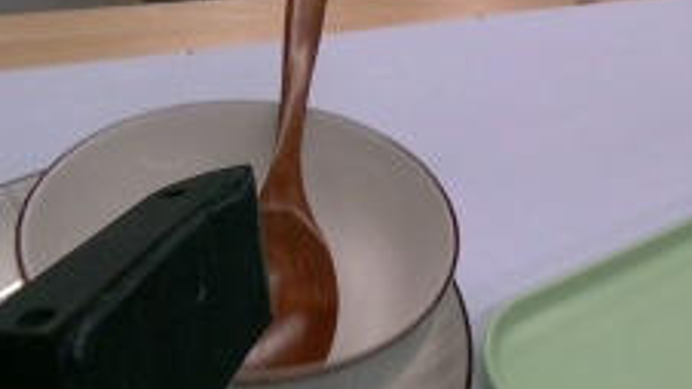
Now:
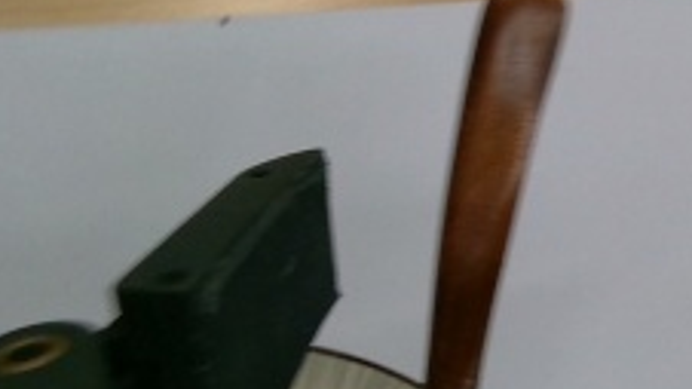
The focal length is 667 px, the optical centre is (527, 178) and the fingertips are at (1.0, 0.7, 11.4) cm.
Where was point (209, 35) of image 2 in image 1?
[181, 59]
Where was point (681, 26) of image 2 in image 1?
[521, 30]
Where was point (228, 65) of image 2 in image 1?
[193, 72]
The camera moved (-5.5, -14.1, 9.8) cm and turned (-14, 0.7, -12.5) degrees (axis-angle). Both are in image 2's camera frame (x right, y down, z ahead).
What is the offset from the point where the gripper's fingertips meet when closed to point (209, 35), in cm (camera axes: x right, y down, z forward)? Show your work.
Same point in image 1: (181, 59)
Lens distortion: small
Corrected for the turn = (181, 59) rotated by (14, -0.7, 12.5) degrees = (194, -205)
Disparity in y = -205 - 35 = -240 px
Pixels from centre = -205 - 178 = -383 px
Depth = (focal length * move down - pixels from centre * move ahead) / disparity = (667 * (-14.1) - (-383) * 9.8) / (-240) = (-9404.7 - (-3753.4)) / (-240) = -5651.3 / (-240) = 23.5 cm
Right of the camera = (x - centre x) * depth / focal length = (209 - 527) * 23.5 / 667 = -11.2 cm
Down from the camera = (y - centre y) * depth / focal length = (35 - 178) * 23.5 / 667 = -5.0 cm
Offset = (right, down, depth) - fingertips = (-11.2, -5.0, 23.5) - (1.0, 0.7, 11.4) = (-12.2, -5.7, 12.1) cm
Is that point where the fingertips would close? no
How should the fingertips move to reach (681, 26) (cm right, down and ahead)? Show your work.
Same point in image 1: (521, 30)
Lens distortion: small
Corrected for the turn = (521, 30) rotated by (14, -0.7, 12.5) degrees = (566, -152)
Disparity in y = -152 - 26 = -178 px
Pixels from centre = -152 - 178 = -330 px
Depth = (focal length * move down - pixels from centre * move ahead) / disparity = (667 * (-14.1) - (-330) * 9.8) / (-178) = (-9404.7 - (-3234)) / (-178) = -6170.7 / (-178) = 34.7 cm
Right of the camera = (x - centre x) * depth / focal length = (681 - 527) * 34.7 / 667 = 8.0 cm
Down from the camera = (y - centre y) * depth / focal length = (26 - 178) * 34.7 / 667 = -7.9 cm
Offset = (right, down, depth) - fingertips = (8.0, -7.9, 34.7) - (1.0, 0.7, 11.4) = (7.0, -8.6, 23.3) cm
Is that point where the fingertips would close? no
